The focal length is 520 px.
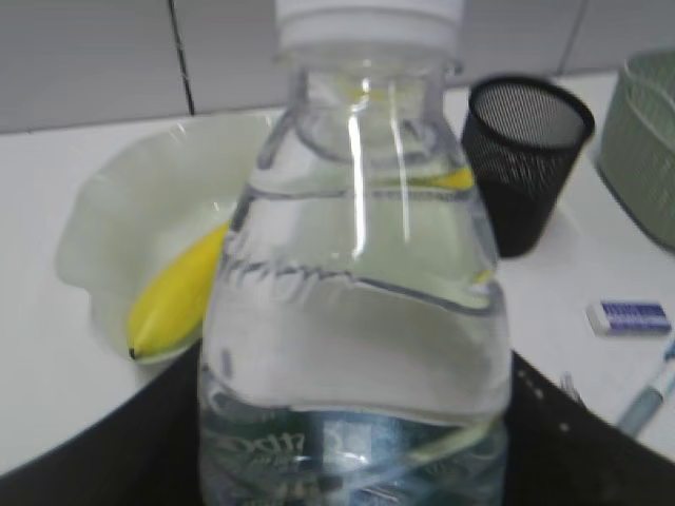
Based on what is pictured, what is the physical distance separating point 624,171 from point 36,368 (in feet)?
1.43

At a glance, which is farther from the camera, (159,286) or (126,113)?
(126,113)

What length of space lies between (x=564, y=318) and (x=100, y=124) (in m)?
0.41

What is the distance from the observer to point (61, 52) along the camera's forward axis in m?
0.41

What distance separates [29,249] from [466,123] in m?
0.31

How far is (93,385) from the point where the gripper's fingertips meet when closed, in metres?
0.23

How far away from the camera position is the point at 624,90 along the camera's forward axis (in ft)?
1.32

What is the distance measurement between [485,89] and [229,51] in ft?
0.72

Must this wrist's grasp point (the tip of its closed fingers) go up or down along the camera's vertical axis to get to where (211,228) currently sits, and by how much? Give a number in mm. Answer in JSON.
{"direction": "up", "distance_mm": 40}

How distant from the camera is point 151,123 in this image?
463 millimetres

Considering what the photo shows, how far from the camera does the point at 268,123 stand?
0.39m

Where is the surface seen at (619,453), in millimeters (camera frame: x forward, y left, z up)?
(73, -39, -31)

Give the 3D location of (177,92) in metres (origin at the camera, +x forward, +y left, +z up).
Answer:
(0.454, 0.139, 0.123)

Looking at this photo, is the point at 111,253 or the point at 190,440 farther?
the point at 111,253

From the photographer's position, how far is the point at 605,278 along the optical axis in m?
0.38

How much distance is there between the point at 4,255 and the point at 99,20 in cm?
18.7

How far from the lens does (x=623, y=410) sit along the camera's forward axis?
1.020ft

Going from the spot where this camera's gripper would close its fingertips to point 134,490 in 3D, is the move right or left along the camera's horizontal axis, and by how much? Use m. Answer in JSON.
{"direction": "left", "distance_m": 0.030}

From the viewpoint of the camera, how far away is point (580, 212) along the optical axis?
42.7 centimetres

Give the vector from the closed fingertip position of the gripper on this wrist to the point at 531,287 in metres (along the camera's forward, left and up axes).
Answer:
(0.250, -0.135, -0.003)

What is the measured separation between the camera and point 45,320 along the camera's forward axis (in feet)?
1.06

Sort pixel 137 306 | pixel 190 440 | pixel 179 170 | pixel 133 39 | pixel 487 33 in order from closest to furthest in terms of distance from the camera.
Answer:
pixel 190 440
pixel 137 306
pixel 179 170
pixel 133 39
pixel 487 33

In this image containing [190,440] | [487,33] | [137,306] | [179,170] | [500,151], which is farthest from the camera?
[487,33]

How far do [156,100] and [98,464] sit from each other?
42.9 cm

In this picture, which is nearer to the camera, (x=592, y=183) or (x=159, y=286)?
(x=159, y=286)

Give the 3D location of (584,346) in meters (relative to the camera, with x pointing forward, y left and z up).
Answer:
(0.340, -0.161, -0.073)

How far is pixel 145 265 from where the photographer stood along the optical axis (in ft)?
1.16
